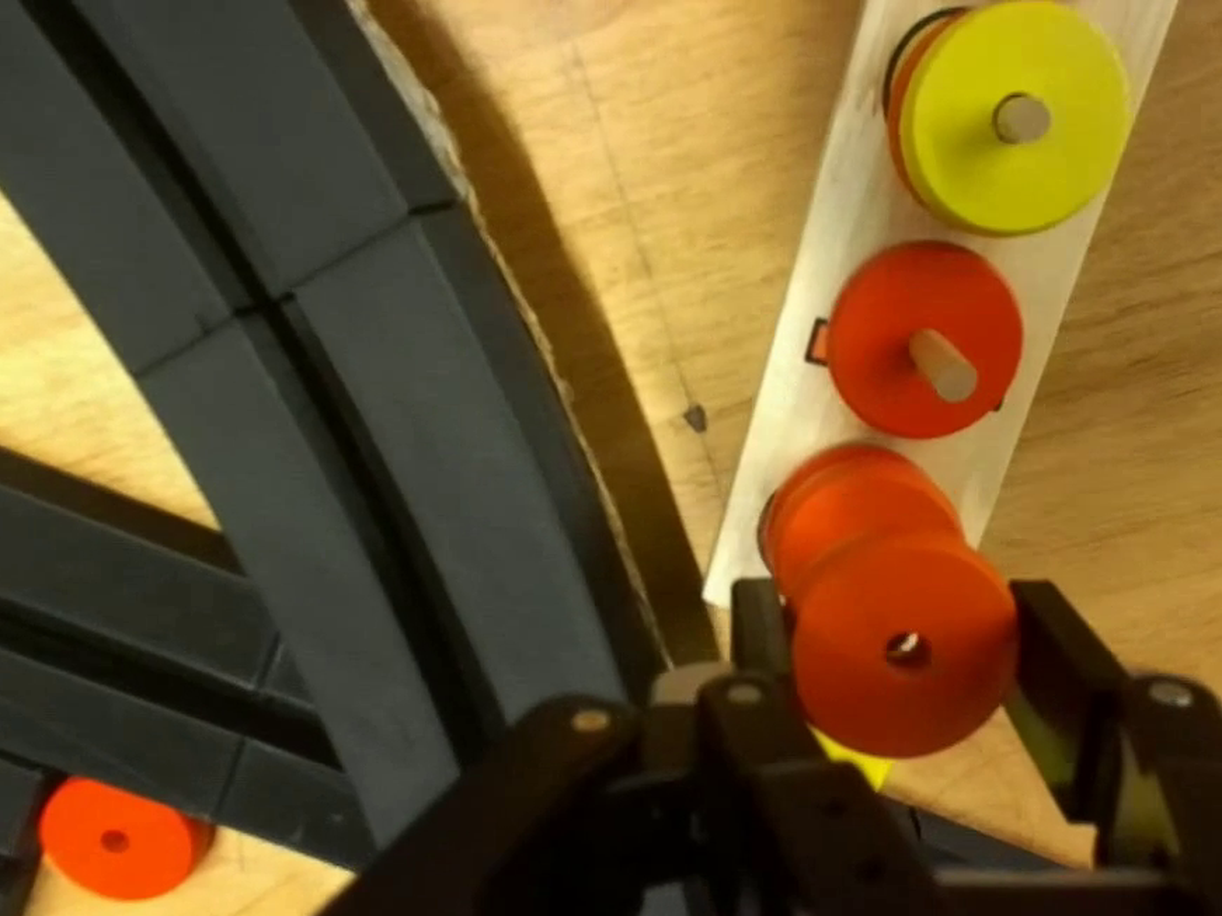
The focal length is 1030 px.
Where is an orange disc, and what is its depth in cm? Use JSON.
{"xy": [911, 667], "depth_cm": 16.1}
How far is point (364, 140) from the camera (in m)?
0.16
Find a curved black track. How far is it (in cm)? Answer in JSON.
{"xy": [413, 365], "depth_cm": 17.0}
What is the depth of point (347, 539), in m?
0.18
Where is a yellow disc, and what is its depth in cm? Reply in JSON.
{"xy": [1016, 112], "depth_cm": 16.5}
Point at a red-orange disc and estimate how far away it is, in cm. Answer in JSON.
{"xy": [918, 323], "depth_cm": 19.2}
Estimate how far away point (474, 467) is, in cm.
17.6
